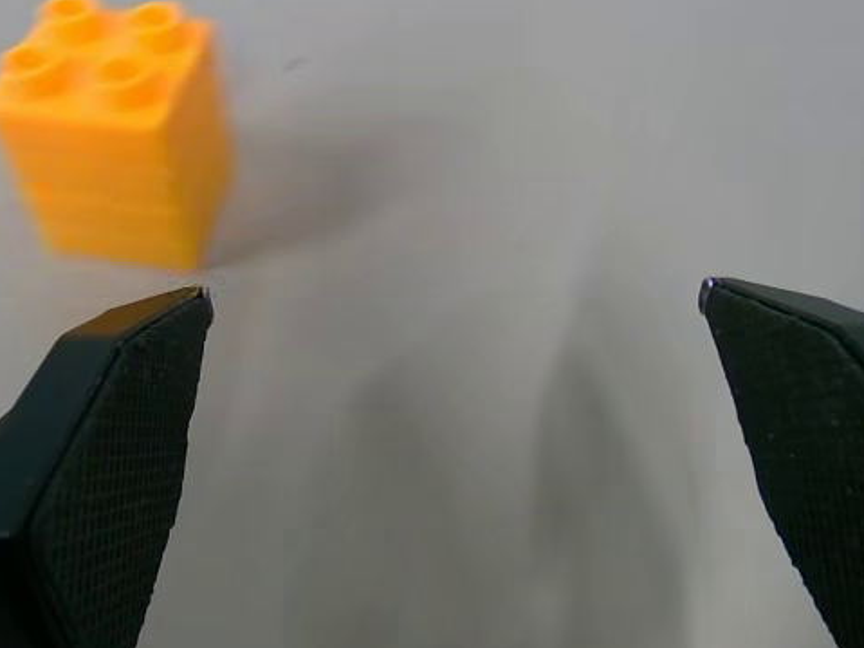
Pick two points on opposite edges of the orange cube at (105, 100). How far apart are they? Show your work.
True span: about 4.8 cm
Edges: (90, 256), (115, 10)
Span in the image = sqrt((115 - 90)^2 + (256 - 10)^2) = 247 px
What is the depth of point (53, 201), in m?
0.133
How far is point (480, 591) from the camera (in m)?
0.109
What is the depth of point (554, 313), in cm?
14.3
